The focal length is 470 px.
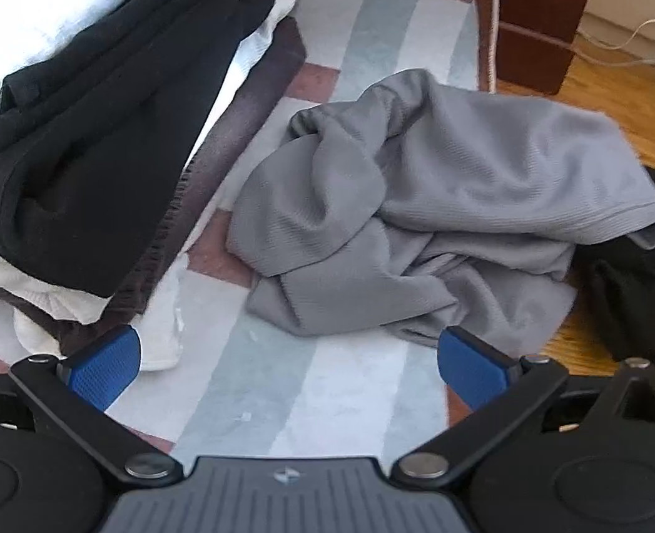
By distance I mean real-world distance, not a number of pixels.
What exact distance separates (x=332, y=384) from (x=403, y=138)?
21.4cm

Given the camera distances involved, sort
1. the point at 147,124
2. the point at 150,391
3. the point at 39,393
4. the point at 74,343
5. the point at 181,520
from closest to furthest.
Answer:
the point at 181,520
the point at 39,393
the point at 147,124
the point at 74,343
the point at 150,391

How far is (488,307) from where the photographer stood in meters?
0.343

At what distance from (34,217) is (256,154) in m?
0.273

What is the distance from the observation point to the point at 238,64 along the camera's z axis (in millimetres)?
341

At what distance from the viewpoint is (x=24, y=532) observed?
0.139 feet

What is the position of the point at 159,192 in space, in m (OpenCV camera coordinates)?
(-0.082, -0.036, 0.218)

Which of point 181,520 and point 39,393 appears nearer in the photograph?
point 181,520

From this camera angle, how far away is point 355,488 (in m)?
0.060

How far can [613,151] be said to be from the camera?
0.360 meters

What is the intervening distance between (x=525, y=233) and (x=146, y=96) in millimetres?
290

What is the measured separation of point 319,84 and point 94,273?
0.371 metres

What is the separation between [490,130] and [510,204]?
0.071 metres

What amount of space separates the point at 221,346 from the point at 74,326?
11.5 cm

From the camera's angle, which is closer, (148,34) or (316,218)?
(148,34)

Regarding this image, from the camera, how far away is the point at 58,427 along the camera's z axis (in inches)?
2.74

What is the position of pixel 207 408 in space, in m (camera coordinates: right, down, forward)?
(-0.081, 0.100, 0.308)

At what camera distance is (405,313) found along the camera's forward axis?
33.8cm

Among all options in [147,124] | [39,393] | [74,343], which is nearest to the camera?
[39,393]

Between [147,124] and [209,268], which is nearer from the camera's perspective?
[147,124]

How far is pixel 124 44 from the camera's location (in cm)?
20.3

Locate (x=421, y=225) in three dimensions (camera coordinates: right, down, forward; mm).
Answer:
(70, -30, 346)

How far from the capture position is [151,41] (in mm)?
216
